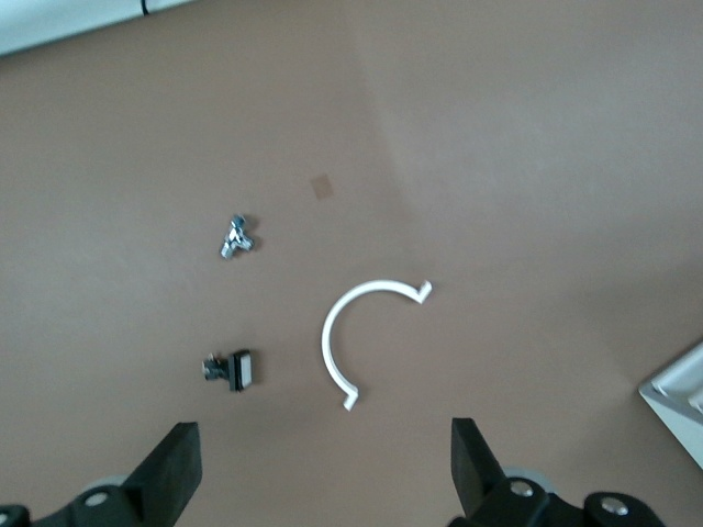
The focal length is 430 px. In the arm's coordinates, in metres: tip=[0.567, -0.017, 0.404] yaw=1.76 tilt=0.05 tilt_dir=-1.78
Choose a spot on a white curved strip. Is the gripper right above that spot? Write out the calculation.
White curved strip: at (391, 286)
Where the gripper would land: (362, 293)
Error right in the picture ≈ 0.039 m
Error up in the picture ≈ 0.011 m
Picture right, in the arm's axes = (cos(yaw), sin(yaw)) = (cos(1.76), sin(1.76)) = (-0.188, 0.982)
Picture up, in the arm's axes = (-sin(yaw), cos(yaw)) = (-0.982, -0.188)
Move = error right × picture right + error up × picture up = 0.039 × (-0.188, 0.982) + 0.011 × (-0.982, -0.188) = (-0.018, 0.036) m
Target = tip + move = (0.567, -0.017) + (-0.018, 0.036) = (0.549, 0.019) m
Distance to move = √((-0.018)² + 0.036²) = 0.040 m
Lined up (within 0.02 m)? 0.040 ≥ 0.02, so no
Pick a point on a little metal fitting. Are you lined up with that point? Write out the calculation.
Little metal fitting: at (235, 240)
Where the gripper would land: (362, 293)
Error right in the picture ≈ -0.165 m
Error up in the picture ≈ 0.073 m
Picture right, in the arm's axes = (cos(yaw), sin(yaw)) = (cos(1.76), sin(1.76)) = (-0.188, 0.982)
Picture up, in the arm's axes = (-sin(yaw), cos(yaw)) = (-0.982, -0.188)
Move = error right × picture right + error up × picture up = -0.165 × (-0.188, 0.982) + 0.073 × (-0.982, -0.188) = (-0.041, -0.176) m
Target = tip + move = (0.567, -0.017) + (-0.041, -0.176) = (0.526, -0.193) m
Distance to move = √((-0.041)² + (-0.176)²) = 0.181 m
Lined up (within 0.02 m)? 0.181 ≥ 0.02, so no
